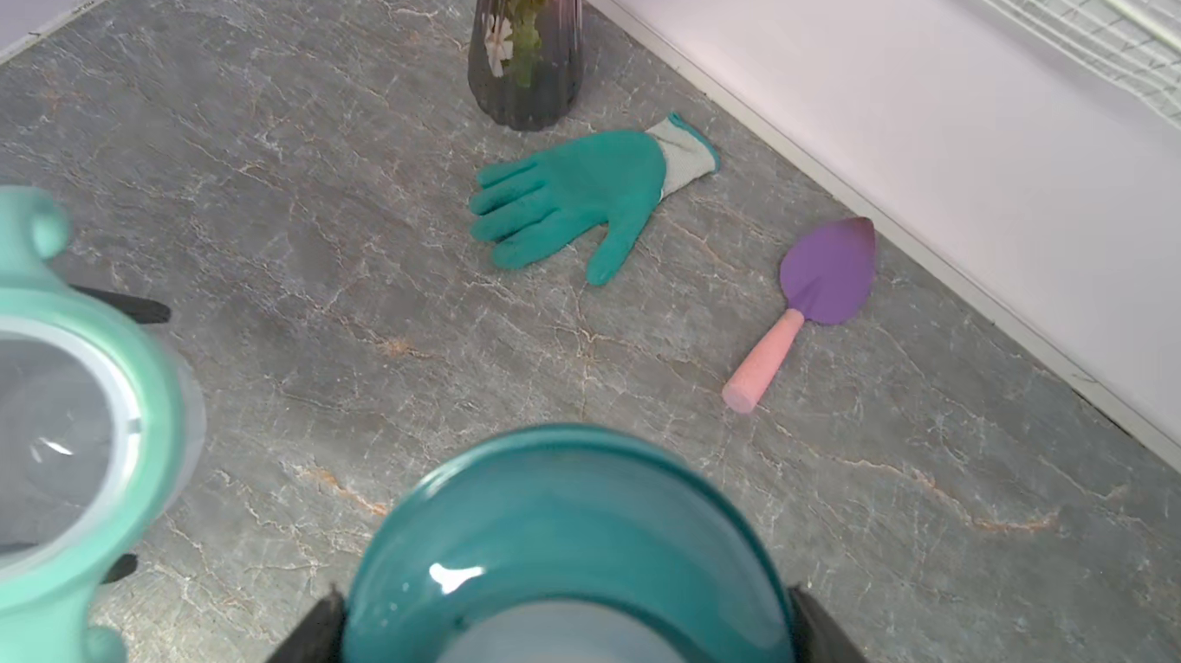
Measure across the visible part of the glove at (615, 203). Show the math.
Actual span: about 18.8 cm
Edges: (493, 241), (695, 179)
Span in the image = sqrt((695 - 493)^2 + (241 - 179)^2) = 211 px
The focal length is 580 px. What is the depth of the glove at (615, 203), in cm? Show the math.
Depth = focal length * actual span / span in the image = 580 * 18.8 / 211 = 51.7 cm
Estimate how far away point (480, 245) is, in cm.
48.4
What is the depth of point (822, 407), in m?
0.47
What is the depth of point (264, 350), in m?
0.44
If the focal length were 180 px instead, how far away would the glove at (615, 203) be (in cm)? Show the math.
Depth = focal length * actual span / span in the image = 180 * 18.8 / 211 = 16.0 cm
